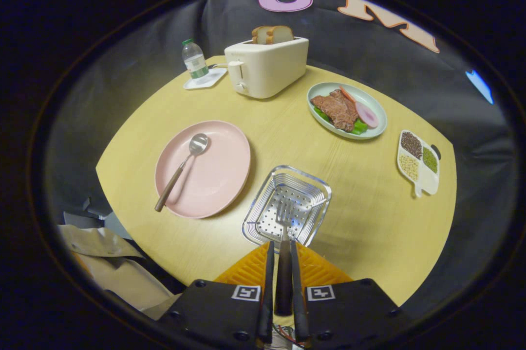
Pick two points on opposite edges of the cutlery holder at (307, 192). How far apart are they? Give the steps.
Real span ≈ 12.3 cm
Edges: (255, 197), (320, 226)
Span in pixels = √((320 - 255)² + (226 - 197)²) = 71 px
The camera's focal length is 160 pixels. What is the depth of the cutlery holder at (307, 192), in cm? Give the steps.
Distance = focal length × real span / span in pixels = 160 × 12.3 / 71 = 27.7 cm
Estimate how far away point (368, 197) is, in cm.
27.7
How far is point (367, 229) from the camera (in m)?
0.259
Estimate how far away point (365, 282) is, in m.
0.062
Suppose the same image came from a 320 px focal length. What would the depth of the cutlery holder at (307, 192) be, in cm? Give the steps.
Distance = focal length × real span / span in pixels = 320 × 12.3 / 71 = 55.4 cm
